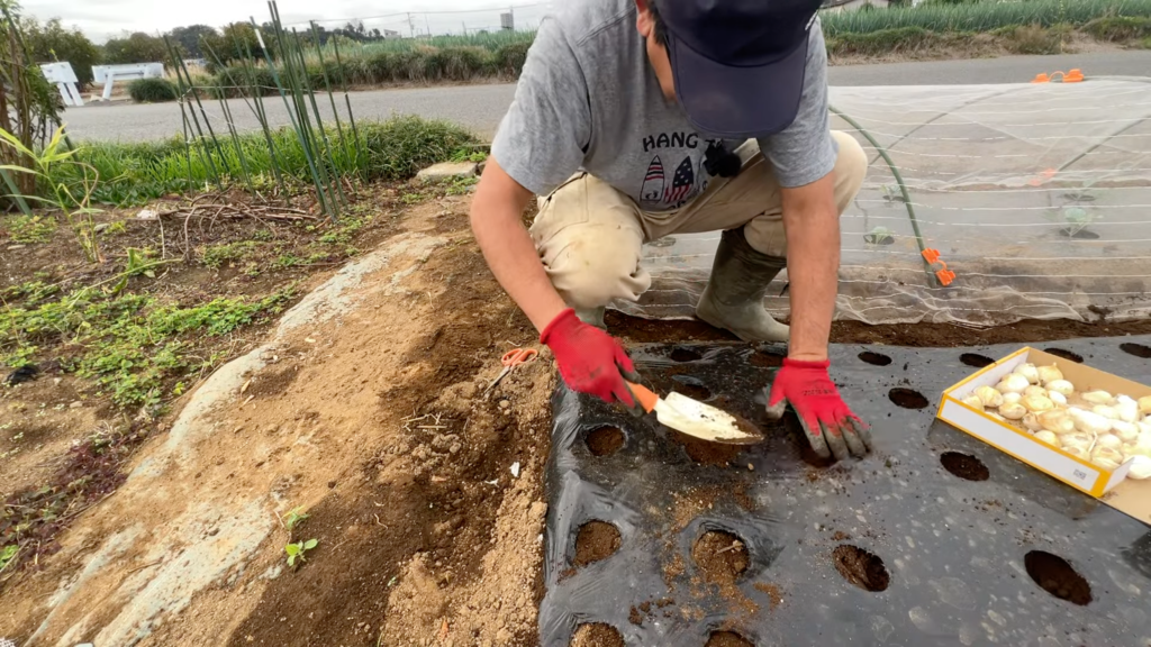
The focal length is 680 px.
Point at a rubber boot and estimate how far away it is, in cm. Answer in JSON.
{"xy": [741, 290], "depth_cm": 126.1}
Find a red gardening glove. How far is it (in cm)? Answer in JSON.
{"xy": [590, 360], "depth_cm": 93.9}
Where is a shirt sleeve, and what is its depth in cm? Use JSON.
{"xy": [544, 116], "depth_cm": 90.8}
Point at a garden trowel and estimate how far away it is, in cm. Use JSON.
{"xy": [696, 417], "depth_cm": 93.0}
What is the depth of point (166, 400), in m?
1.291
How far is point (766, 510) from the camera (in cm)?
86.7
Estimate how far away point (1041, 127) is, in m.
1.424
